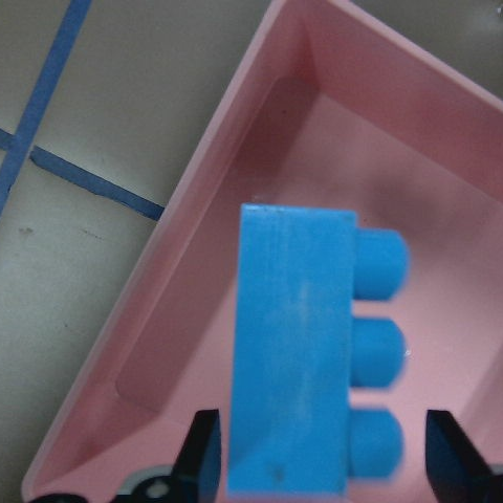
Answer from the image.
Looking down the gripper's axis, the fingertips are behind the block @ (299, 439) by 3 cm.
